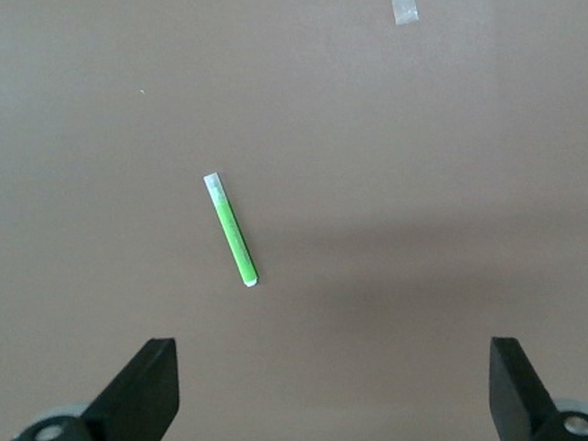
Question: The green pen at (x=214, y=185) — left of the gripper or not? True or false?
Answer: True

